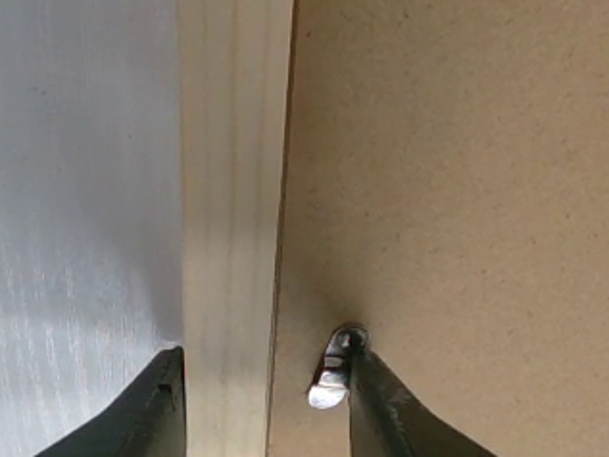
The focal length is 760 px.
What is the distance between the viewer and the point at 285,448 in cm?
16.2

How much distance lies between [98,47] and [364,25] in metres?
0.04

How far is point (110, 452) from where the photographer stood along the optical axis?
0.09 metres

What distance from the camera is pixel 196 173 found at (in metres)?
0.11

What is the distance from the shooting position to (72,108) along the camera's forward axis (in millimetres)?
118

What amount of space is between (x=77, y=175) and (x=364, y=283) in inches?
2.13

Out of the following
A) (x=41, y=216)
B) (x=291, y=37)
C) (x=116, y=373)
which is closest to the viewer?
(x=291, y=37)

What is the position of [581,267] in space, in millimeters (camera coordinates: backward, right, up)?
(-144, 52, -8)

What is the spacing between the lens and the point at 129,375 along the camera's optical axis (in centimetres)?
15.5

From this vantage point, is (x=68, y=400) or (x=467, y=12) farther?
(x=68, y=400)

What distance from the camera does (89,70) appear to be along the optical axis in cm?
11.4

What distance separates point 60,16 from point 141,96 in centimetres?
1.6

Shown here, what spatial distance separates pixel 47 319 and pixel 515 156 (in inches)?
3.58

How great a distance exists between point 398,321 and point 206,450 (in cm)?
4.5

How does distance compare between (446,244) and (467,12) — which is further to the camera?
(446,244)

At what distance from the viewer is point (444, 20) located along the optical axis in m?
0.11

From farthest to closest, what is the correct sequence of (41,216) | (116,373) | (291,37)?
(116,373) → (41,216) → (291,37)

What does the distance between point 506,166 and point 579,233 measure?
2.2cm

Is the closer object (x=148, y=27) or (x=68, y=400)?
(x=148, y=27)

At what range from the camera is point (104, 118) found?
0.391 feet

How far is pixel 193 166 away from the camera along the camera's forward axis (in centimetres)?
10.9

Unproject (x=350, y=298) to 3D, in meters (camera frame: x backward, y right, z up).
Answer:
(-0.141, 0.009, -0.013)

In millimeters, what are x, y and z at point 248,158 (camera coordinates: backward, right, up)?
(-110, -8, 10)
